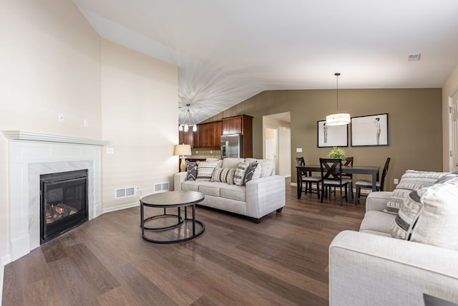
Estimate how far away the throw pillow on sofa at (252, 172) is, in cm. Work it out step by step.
Edges: (257, 161), (244, 184)
Actual size ≈ 43.4 cm
Size in the image = √((257 − 244)² + (184 − 161)²) = 26 px
Focal length ≈ 210 px
Depth = focal length × actual size / size in the image = 210 × 43.4 / 26 = 350.5 cm
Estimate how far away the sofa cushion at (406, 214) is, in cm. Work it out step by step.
Edges: (418, 189), (398, 238)
Actual size ≈ 25.9 cm
Size in the image = √((418 − 398)² + (238 − 189)²) = 53 px
Depth = focal length × actual size / size in the image = 210 × 25.9 / 53 = 102.6 cm
